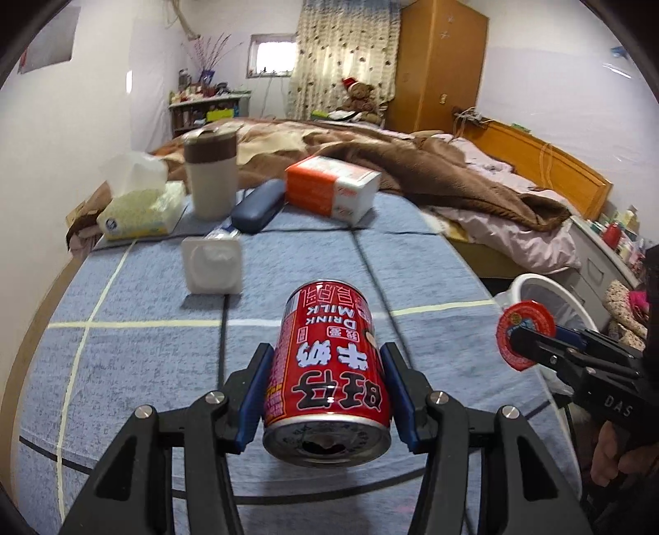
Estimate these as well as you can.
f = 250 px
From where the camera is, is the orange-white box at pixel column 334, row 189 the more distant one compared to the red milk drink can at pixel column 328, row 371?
Yes
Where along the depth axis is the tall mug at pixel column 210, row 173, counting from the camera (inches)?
About 11.9 inches
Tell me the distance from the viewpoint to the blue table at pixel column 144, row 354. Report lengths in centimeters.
About 18.0 centimeters
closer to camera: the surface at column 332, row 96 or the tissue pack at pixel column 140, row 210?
The tissue pack at pixel column 140, row 210
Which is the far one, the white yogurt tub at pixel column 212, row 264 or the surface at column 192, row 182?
The surface at column 192, row 182
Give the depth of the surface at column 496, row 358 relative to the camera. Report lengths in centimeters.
About 21.6 centimeters
